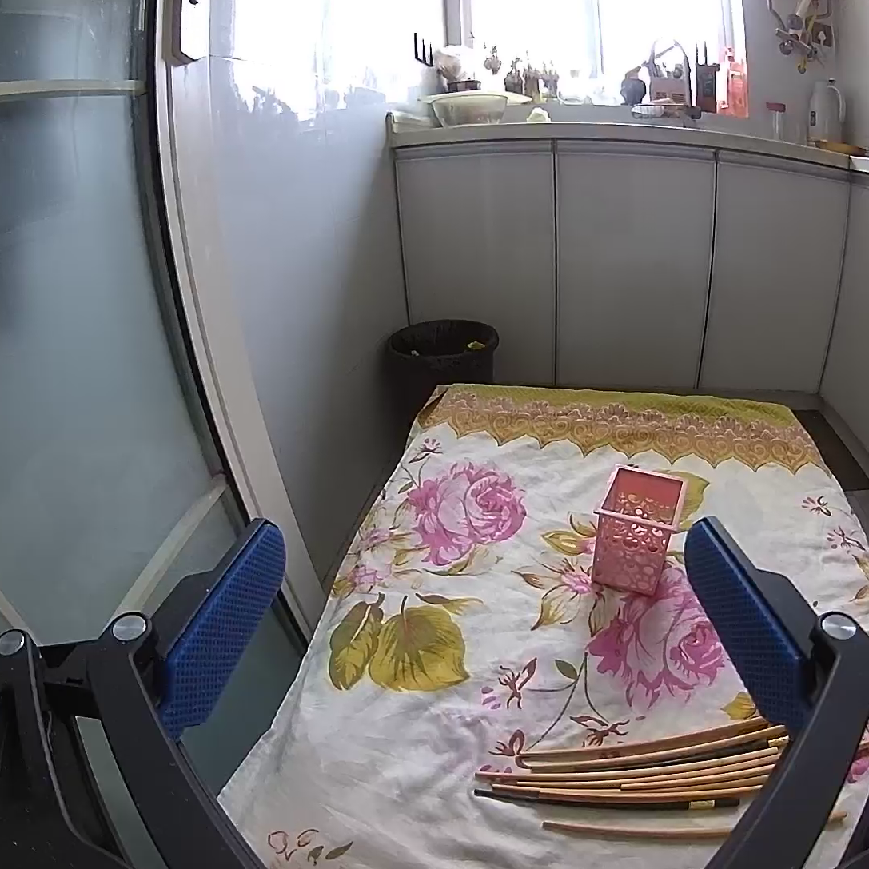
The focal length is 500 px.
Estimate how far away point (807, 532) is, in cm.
48.6
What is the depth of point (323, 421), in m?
0.872
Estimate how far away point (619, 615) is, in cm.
42.5
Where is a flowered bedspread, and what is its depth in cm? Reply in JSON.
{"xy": [468, 642], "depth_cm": 40.8}
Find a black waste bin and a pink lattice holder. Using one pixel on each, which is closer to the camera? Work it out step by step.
Black waste bin: at (449, 339), depth ≈ 126.0 cm
Pink lattice holder: at (623, 548), depth ≈ 43.2 cm
Comparison: 43.2 < 126.0
Closer to the camera: pink lattice holder
